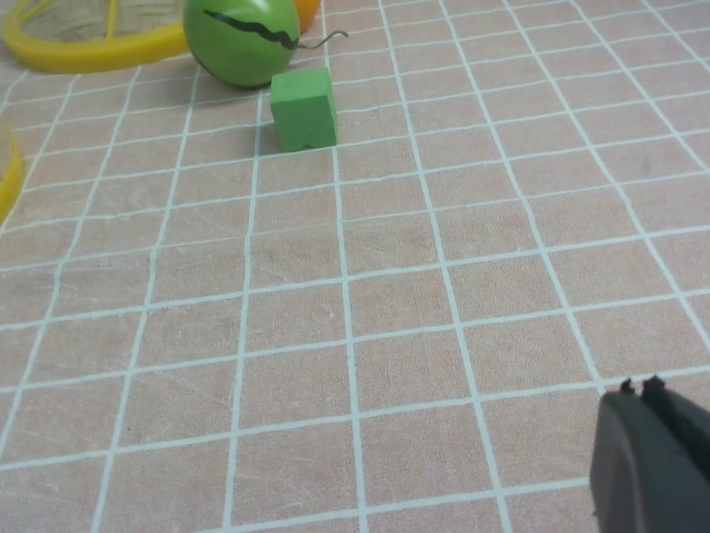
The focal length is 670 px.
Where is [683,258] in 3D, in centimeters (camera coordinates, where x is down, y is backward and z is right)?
(-0.4, -30.8, 15.2)

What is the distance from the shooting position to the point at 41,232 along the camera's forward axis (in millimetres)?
389

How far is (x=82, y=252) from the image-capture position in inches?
14.60

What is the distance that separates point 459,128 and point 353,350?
0.606 ft

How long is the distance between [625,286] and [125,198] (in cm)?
28.4

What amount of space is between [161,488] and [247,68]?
0.30 meters

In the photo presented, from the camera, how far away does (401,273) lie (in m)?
0.33

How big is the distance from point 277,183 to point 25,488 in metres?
0.21

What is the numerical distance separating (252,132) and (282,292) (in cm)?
15.7

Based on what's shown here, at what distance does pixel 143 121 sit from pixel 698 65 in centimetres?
37.2

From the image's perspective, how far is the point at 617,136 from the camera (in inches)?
15.22

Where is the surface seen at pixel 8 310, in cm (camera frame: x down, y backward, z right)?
(2.2, -34.4, -17.4)

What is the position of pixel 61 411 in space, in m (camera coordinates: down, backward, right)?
(0.062, -0.290, -0.125)

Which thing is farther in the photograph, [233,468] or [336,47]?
[336,47]

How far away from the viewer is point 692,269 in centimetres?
30.3

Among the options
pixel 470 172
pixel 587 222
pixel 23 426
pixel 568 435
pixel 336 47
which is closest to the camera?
pixel 568 435

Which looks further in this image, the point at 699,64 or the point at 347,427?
the point at 699,64

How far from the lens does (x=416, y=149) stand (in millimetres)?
404

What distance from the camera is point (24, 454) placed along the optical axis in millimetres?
276

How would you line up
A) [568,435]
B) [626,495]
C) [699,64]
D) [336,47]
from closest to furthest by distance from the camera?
1. [626,495]
2. [568,435]
3. [699,64]
4. [336,47]

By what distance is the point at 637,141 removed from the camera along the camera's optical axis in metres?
0.38

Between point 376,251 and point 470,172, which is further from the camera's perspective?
point 470,172

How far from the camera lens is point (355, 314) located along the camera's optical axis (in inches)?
12.18
